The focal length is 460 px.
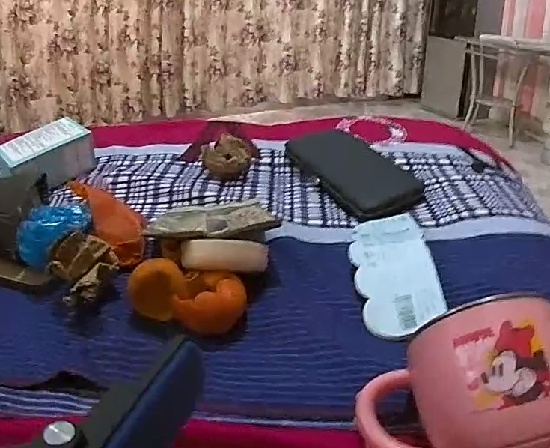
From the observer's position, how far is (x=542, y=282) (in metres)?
0.297

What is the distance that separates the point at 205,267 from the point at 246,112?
2511 mm

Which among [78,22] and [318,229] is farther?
[78,22]

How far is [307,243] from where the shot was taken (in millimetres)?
370

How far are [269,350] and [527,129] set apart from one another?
2590 millimetres

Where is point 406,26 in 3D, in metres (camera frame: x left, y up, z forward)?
(-0.825, 1.312, 2.768)

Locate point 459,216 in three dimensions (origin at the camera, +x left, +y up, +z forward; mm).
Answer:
(-162, 6, 383)

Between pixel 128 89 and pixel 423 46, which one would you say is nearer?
pixel 128 89

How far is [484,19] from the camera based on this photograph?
240.5 centimetres

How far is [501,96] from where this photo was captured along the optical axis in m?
2.447

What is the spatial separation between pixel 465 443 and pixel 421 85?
3.098 meters

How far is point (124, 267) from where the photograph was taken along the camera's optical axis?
1.138 ft

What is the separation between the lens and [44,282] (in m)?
0.323

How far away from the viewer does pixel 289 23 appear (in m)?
2.565

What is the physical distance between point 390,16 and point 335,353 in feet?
9.538

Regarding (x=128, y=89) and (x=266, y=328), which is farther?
(x=128, y=89)

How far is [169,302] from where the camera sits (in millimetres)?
281

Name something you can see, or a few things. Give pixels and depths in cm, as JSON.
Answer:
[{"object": "pink cartoon mug", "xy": [492, 384], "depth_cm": 15.9}, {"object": "peels", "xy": [188, 294], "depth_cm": 28.2}]
